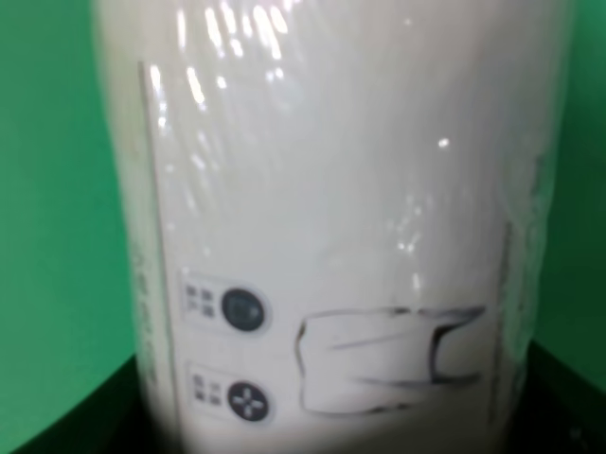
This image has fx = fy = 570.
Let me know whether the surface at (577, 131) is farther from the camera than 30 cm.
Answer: No
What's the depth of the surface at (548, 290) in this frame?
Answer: 16.9 cm
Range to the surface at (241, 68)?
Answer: 6.8 cm
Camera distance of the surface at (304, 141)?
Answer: 6.8 cm
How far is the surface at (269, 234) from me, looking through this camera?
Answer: 7.1 cm
